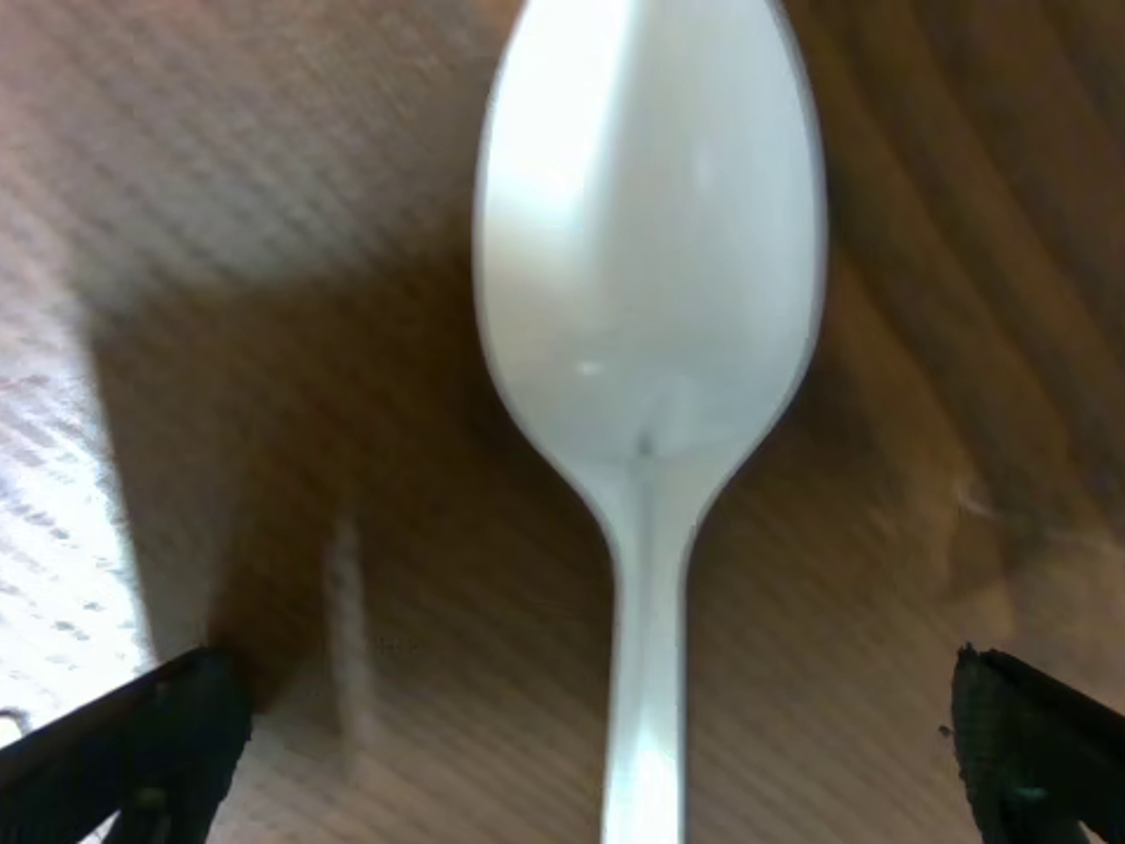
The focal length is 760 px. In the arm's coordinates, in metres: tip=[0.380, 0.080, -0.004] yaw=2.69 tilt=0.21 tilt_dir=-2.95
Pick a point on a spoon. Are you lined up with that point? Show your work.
Spoon: pixel (648, 200)
Spot straight below the gripper: (573, 658)
Error right in the picture ≈ 0.007 m
Error up in the picture ≈ 0.058 m
Picture right, in the arm's axes = (cos(yaw), sin(yaw)) = (cos(2.69), sin(2.69)) = (-0.900, 0.436)
Picture up, in the arm's axes = (-sin(yaw), cos(yaw)) = (-0.436, -0.900)
Move = error right * picture right + error up * picture up = 0.007 * (-0.900, 0.436) + 0.058 * (-0.436, -0.900) = (-0.032, -0.049) m
Target = tip + move = (0.380, 0.080) + (-0.032, -0.049) = (0.348, 0.031) m
Length of the move = sqrt((-0.032)^2 + (-0.049)^2) = 0.059 m
Lined up (within 0.02 m)? 0.059 >= 0.02, so no
